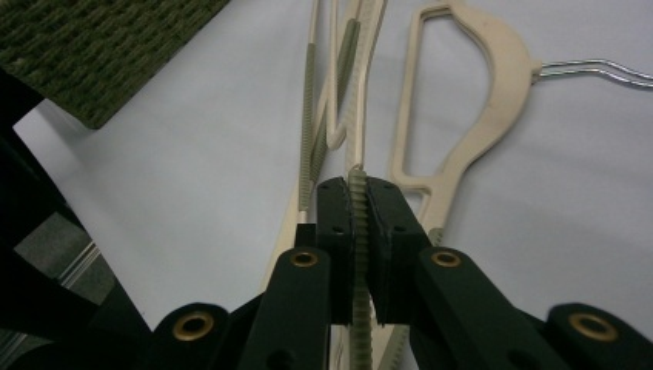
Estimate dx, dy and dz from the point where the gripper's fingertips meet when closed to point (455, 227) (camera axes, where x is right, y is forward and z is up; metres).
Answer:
(0.054, 0.049, -0.014)

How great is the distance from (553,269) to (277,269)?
12.6cm

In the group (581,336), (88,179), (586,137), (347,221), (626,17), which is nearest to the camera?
(581,336)

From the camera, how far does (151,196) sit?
0.854 ft

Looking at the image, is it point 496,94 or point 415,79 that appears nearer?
point 496,94

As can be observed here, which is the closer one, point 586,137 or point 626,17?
point 586,137

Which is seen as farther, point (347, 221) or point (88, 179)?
point (88, 179)

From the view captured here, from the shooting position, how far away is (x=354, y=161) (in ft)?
0.44

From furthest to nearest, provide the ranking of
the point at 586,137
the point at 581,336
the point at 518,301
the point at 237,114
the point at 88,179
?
the point at 88,179, the point at 237,114, the point at 586,137, the point at 518,301, the point at 581,336

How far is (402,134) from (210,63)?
230 millimetres

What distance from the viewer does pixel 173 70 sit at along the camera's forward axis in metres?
0.36

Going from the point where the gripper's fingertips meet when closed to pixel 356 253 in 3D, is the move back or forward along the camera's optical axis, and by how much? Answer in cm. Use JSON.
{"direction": "back", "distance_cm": 1.8}

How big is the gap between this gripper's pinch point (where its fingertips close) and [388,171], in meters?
0.08

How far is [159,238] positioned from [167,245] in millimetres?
12

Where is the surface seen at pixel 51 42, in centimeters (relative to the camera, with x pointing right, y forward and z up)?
(-24.5, 29.7, 12.7)

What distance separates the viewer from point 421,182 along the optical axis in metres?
0.18

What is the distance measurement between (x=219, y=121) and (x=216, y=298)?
5.88 inches

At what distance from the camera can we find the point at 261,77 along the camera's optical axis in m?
0.29

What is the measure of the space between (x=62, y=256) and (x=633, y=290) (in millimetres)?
1622

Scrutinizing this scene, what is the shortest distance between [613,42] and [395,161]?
13.5 cm

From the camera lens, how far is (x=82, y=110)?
1.089 ft

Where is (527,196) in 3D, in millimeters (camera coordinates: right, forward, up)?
(95, 157, -6)

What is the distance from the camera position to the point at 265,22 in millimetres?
338

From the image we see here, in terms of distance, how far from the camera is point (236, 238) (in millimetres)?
208

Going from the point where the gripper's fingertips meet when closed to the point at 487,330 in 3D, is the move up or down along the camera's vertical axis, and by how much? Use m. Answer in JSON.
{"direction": "down", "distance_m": 0.016}

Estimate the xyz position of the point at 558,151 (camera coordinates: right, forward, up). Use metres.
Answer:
(0.114, 0.163, 0.016)

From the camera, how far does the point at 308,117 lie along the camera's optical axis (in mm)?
235
